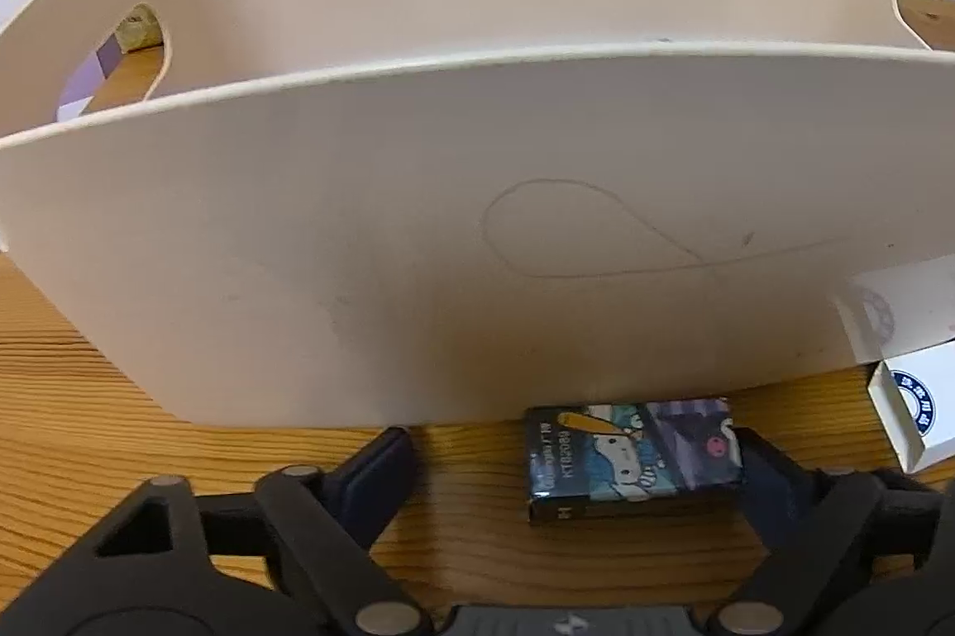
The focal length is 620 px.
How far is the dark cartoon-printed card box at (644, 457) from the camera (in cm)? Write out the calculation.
True size: about 4.8 cm
Endpoints: (528, 464), (739, 453)
Apparent size = sqrt((739 - 528)^2 + (464 - 453)^2) = 211 px
Distance from the camera = focal length * true size / apparent size = 620 * 4.8 / 211 = 14.1 cm
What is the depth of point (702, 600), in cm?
13.6
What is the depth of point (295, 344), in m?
0.112
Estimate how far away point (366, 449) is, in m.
0.126
